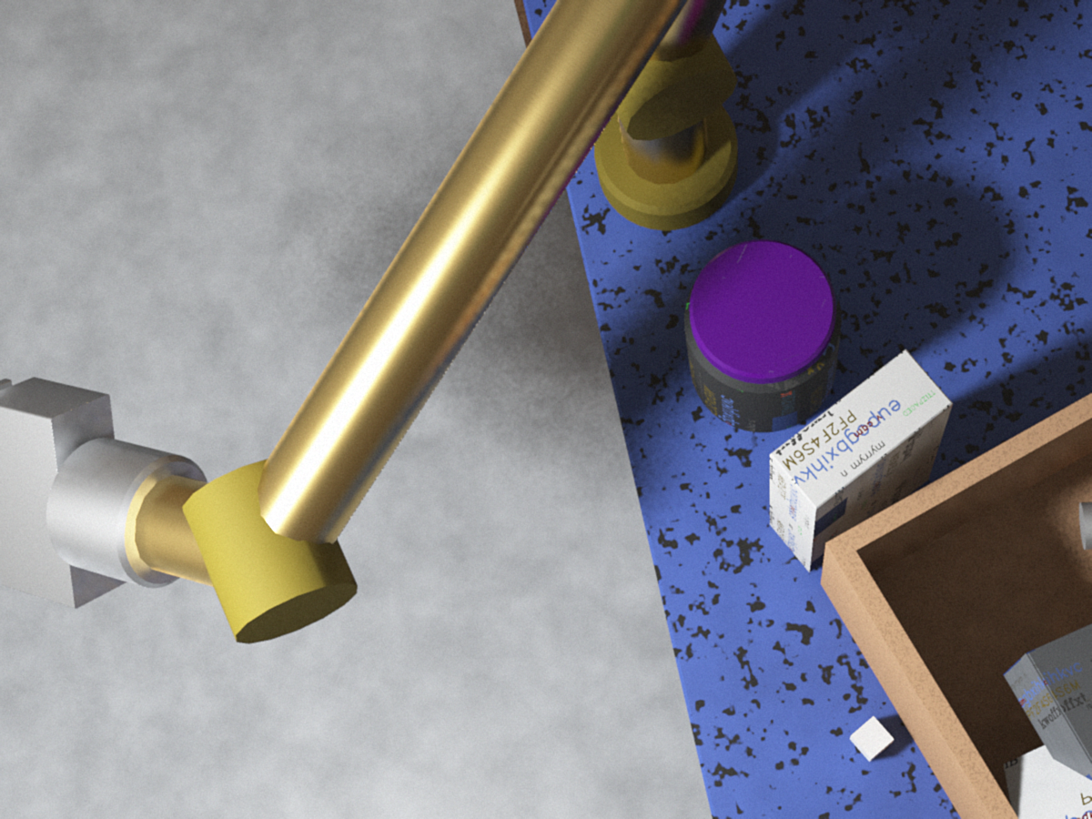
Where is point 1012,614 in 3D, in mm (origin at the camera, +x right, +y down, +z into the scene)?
(270, 119, 1213)

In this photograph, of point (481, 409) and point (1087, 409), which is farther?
point (481, 409)

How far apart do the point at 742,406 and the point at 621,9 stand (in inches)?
12.63

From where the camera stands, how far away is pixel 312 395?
1031mm

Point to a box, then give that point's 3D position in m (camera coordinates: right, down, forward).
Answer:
[856, 458], at (0.159, 0.025, 1.073)

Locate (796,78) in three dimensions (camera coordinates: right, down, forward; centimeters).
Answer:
(15.8, -20.8, 131.7)

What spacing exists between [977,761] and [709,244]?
1.234ft

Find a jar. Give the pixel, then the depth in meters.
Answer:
(763, 335), 1.157 meters

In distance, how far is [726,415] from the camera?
1.239 m

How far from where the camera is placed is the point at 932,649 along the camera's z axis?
121.3 cm

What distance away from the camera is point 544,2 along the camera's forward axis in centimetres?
134.9

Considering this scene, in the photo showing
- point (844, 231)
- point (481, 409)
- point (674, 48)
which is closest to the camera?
point (674, 48)

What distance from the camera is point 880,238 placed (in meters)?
1.284

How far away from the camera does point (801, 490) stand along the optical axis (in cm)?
107.2

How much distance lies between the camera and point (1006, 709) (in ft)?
3.935

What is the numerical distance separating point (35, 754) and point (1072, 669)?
1227 mm

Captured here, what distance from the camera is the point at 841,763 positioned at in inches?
47.40

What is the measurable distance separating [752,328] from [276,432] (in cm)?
99.5

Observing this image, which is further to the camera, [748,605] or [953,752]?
[748,605]
